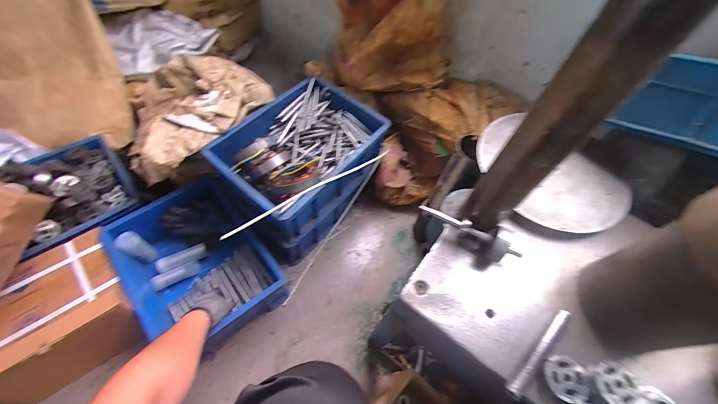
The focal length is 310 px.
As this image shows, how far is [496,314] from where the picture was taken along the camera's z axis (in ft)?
1.456

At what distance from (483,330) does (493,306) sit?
40mm

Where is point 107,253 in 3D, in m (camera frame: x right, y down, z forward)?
(-0.625, 0.128, 0.775)

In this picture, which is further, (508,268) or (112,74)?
(112,74)

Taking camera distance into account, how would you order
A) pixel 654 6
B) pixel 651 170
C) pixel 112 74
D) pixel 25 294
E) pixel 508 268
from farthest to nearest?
pixel 112 74 > pixel 25 294 > pixel 651 170 > pixel 508 268 > pixel 654 6

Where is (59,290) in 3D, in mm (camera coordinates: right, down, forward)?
(-684, 203, 711)

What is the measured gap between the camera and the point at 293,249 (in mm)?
876

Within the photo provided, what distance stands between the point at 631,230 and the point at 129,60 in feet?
4.636

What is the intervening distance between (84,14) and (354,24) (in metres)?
0.884

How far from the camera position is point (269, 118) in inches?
35.16

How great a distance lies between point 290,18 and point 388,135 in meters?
0.778

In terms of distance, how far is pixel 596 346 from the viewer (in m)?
0.436

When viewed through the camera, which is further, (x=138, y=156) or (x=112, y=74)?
(x=112, y=74)

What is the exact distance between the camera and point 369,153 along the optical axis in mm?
825

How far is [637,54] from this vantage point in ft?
0.797

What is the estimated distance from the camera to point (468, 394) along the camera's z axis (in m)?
0.736

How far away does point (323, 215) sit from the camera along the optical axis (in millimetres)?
860

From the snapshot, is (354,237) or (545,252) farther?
(354,237)

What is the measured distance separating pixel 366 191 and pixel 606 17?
85.0 cm

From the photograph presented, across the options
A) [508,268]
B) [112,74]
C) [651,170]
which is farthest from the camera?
[112,74]

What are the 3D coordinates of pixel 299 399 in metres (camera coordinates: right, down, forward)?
(-0.061, 0.204, 0.321)

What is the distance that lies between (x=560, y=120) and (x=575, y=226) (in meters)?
0.277

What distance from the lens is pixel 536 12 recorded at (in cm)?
80.7
